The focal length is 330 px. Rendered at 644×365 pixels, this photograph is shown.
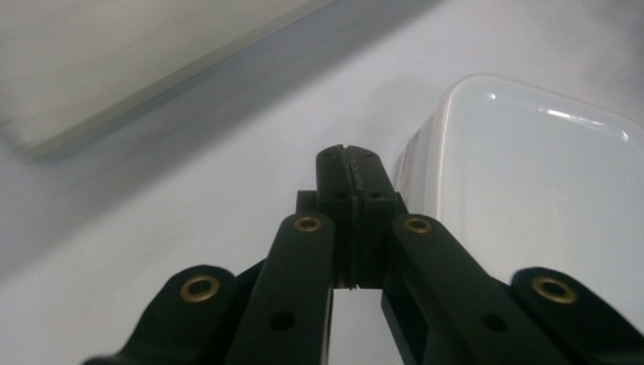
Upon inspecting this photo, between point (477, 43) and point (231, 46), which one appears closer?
point (231, 46)

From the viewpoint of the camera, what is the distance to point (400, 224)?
0.08 m

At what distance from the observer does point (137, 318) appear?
0.502ft

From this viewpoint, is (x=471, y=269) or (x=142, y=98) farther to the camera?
(x=142, y=98)

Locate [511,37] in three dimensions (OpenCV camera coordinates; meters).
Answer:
(0.154, -0.119, 0.267)

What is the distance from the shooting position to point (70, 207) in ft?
0.54

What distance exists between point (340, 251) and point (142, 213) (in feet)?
0.42

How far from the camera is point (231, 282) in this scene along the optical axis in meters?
0.06

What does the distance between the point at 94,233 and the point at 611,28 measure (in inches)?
16.90

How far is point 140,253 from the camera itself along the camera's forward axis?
16.3 cm

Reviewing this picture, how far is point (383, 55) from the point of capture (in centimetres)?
23.5

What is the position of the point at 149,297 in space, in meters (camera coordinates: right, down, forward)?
(-0.083, 0.055, 0.157)

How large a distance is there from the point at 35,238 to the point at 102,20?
0.13 m

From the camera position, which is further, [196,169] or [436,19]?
[436,19]

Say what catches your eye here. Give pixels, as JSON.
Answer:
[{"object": "container", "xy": [532, 189]}]

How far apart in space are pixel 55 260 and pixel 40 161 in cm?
5.3

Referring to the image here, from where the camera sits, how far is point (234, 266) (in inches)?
6.67

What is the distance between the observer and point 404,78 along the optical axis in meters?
0.23
